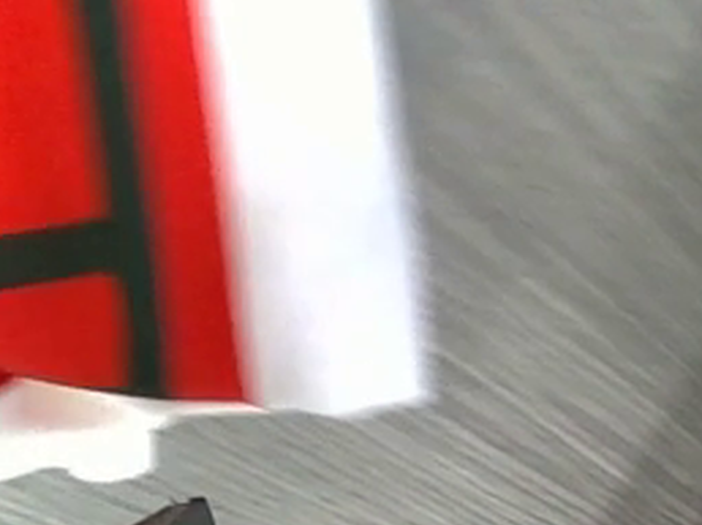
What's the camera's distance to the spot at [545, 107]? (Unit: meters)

From where the picture was taken, the spot at [545, 107] is about 0.235 m away.

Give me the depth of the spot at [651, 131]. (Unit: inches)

From where the picture was taken, the spot at [651, 131] is about 9.9 in away.

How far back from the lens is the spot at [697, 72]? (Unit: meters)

The spot at [697, 72] lies at roughly 0.255 m from the camera.

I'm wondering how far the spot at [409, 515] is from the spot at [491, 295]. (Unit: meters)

The spot at [491, 295] and the spot at [409, 515] sit about 0.053 m from each other.

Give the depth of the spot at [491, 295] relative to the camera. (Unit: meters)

From where the picture was taken, the spot at [491, 295] is about 0.237 m away.

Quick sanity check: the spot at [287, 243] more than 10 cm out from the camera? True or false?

true

